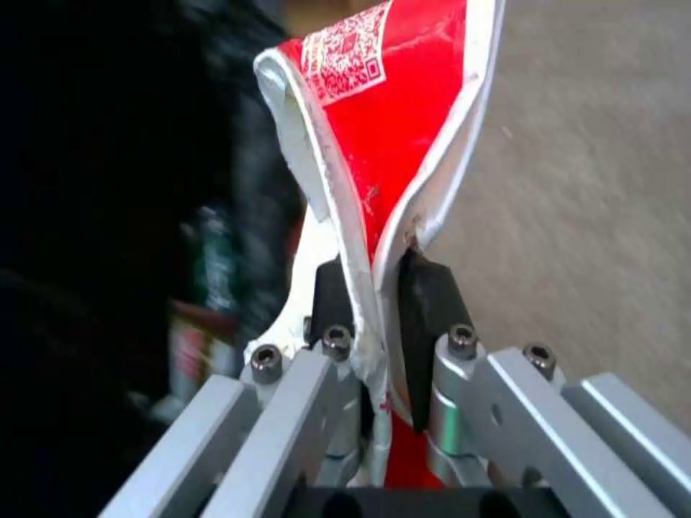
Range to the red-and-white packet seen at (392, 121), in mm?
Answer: The red-and-white packet seen at (392, 121) sits about 113 millimetres away.
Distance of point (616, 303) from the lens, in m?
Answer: Maybe 0.397 metres.
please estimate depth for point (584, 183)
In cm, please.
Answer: It's 48.5 centimetres away.
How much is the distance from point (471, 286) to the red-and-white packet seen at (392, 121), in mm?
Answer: About 388 millimetres.
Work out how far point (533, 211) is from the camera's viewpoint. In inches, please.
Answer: Depth: 19.1 inches.
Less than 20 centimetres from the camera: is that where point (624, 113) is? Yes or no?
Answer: No.
